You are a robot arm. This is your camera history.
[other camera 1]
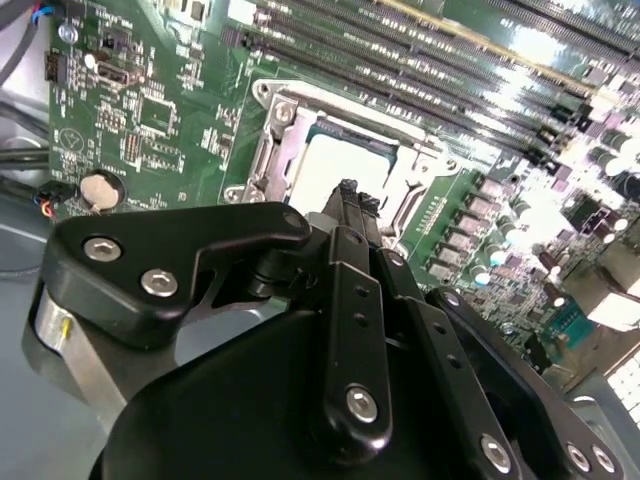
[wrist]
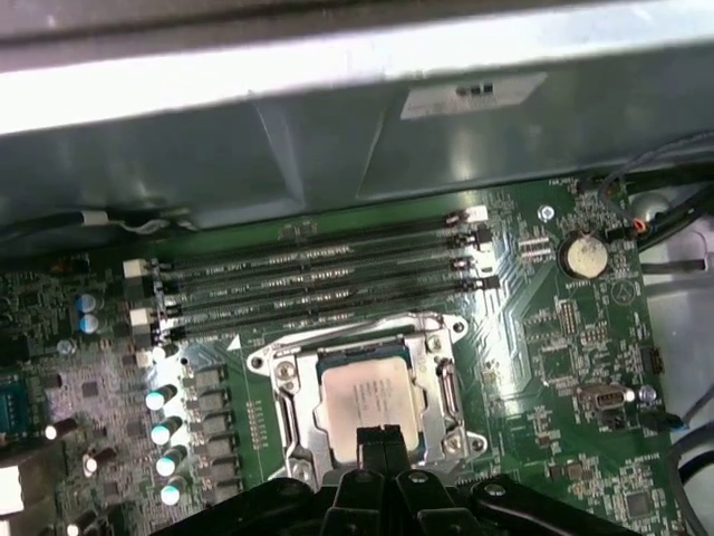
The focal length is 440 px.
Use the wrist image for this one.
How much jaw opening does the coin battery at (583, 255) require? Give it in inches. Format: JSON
{"result_in": 0.9}
